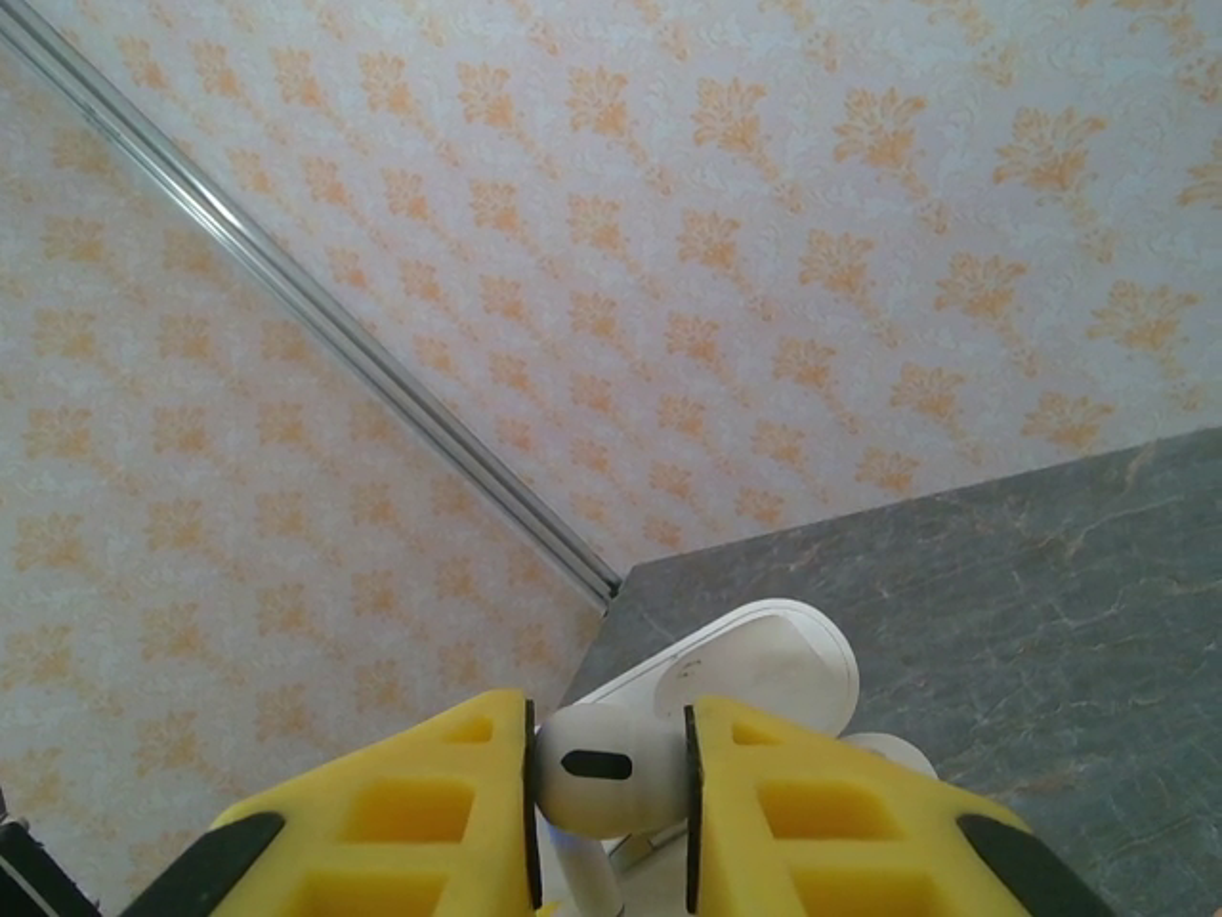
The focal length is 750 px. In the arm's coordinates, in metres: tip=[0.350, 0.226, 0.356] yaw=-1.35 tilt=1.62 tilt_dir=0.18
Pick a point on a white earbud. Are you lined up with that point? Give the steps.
White earbud: at (583, 767)
Where the gripper would land if it went straight down: (621, 733)
Gap right in the image ≈ 0.000 m
Gap up in the image ≈ -0.010 m
Image right, in the arm's axes = (cos(yaw), sin(yaw)) = (cos(-1.35), sin(-1.35)) = (0.219, -0.976)
Image up, in the arm's axes = (-sin(yaw), cos(yaw)) = (0.976, 0.219)
Move = gap right × image right + gap up × image up = 0.000 × (0.219, -0.976) + (-0.010) × (0.976, 0.219) = (-0.010, -0.002) m
Goal = tip + move = (0.350, 0.226) + (-0.010, -0.002) = (0.340, 0.224) m
Distance to move = √((-0.010)² + (-0.002)²) = 0.010 m
Lined up (within 0.02 m)? 0.010 < 0.02, so yes
